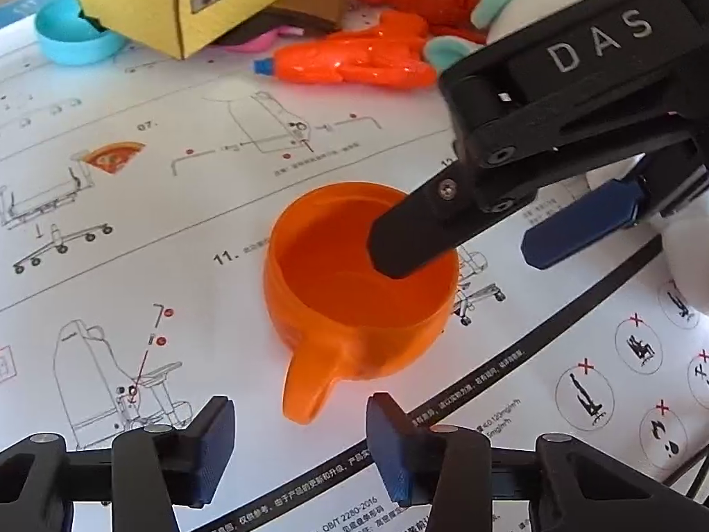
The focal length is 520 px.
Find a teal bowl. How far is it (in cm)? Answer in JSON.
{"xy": [67, 38], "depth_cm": 30.4}
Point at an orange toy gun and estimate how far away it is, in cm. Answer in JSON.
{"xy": [383, 53], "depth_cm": 29.2}
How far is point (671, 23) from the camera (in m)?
0.06
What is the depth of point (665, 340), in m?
0.21
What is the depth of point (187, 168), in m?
0.26
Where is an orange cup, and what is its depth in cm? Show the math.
Location: (322, 245)
Endpoints: (346, 183), (376, 376)
Span in the image = sqrt((376 - 346)**2 + (376 - 183)**2) = 195 px
Physical span ~ 7.0 cm
Depth = focal length * physical span / span in the image = 520 * 7.0 / 195 = 18.7 cm
